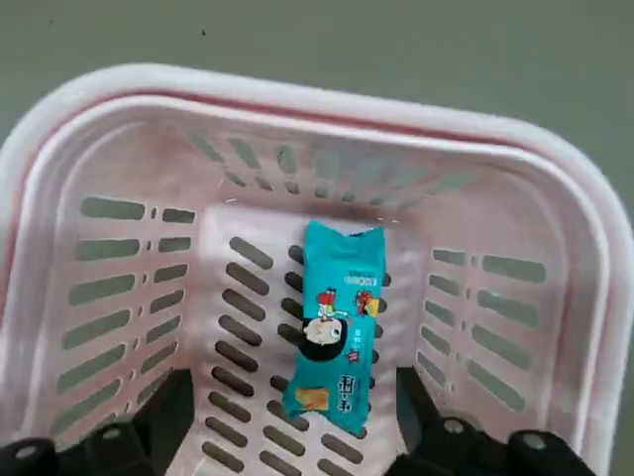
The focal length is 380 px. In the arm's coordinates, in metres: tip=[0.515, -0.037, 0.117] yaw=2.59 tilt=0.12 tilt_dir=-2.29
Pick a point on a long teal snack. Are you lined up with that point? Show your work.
Long teal snack: at (339, 327)
Going straight down, the gripper lands at: (302, 330)
Offset right in the image ~ 0.023 m
Offset up in the image ~ 0.001 m
Image right, in the arm's axes = (cos(yaw), sin(yaw)) = (cos(2.59), sin(2.59)) = (-0.852, 0.524)
Image up, in the arm's axes = (-sin(yaw), cos(yaw)) = (-0.524, -0.852)
Move = offset right * image right + offset up * image up = 0.023 * (-0.852, 0.524) + 0.001 * (-0.524, -0.852) = (-0.020, 0.011) m
New position = tip + move = (0.515, -0.037) + (-0.020, 0.011) = (0.495, -0.026) m
Length of the move = sqrt((-0.020)**2 + 0.011**2) = 0.023 m
Lined up (within 0.02 m)? 0.023 >= 0.02, so no
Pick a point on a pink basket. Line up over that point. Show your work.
Pink basket: at (569, 169)
Going straight down, the gripper lands at: (302, 330)
Offset right in the image ~ 0.084 m
Offset up in the image ~ 0.075 m
Image right, in the arm's axes = (cos(yaw), sin(yaw)) = (cos(2.59), sin(2.59)) = (-0.852, 0.524)
Image up, in the arm's axes = (-sin(yaw), cos(yaw)) = (-0.524, -0.852)
Move = offset right * image right + offset up * image up = 0.084 * (-0.852, 0.524) + 0.075 * (-0.524, -0.852) = (-0.111, -0.020) m
New position = tip + move = (0.515, -0.037) + (-0.111, -0.020) = (0.404, -0.057) m
Length of the move = sqrt((-0.111)**2 + (-0.020)**2) = 0.113 m
Lined up before moving (within 0.02 m)? 0.113 >= 0.02, so no
